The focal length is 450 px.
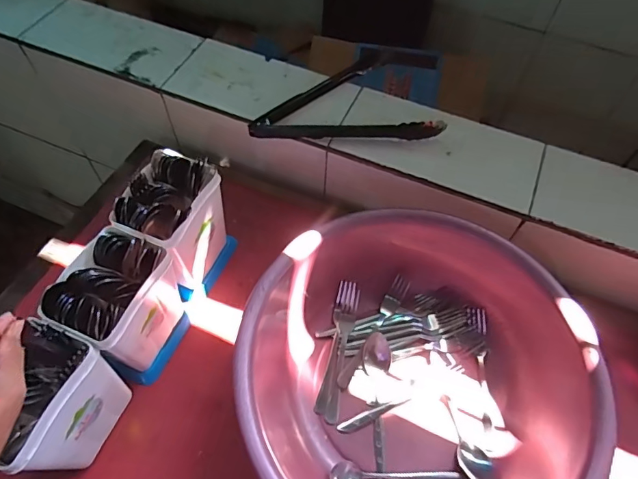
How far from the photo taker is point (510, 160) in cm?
67.7

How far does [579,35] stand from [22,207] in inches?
73.36

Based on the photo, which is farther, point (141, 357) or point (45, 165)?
point (45, 165)

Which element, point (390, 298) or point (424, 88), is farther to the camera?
point (424, 88)

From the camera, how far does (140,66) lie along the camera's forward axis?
775 millimetres

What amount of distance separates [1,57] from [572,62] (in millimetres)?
1644

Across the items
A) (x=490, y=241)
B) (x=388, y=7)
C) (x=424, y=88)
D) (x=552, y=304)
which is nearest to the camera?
(x=552, y=304)

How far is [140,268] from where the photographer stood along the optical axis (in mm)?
468

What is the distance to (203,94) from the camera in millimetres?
738

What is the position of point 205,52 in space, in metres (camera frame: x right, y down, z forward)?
(-0.199, -0.327, 0.783)

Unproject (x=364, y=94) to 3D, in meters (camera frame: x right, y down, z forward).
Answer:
(0.076, -0.243, 0.748)

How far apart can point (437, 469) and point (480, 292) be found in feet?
0.77

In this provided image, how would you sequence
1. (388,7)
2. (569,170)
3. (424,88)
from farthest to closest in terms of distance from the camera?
1. (388,7)
2. (424,88)
3. (569,170)

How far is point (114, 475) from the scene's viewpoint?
1.732 feet

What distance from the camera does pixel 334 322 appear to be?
0.63 m

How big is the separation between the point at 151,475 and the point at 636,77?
1669 mm

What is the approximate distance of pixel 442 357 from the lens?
0.60 metres

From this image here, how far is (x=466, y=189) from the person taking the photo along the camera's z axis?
2.121 ft

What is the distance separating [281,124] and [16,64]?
3.023ft

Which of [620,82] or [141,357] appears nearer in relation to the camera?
[141,357]

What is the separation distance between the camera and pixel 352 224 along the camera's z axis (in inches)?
23.22

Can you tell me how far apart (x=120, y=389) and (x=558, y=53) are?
153.7 cm

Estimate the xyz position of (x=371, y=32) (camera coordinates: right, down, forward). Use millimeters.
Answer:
(184, -724, 1564)
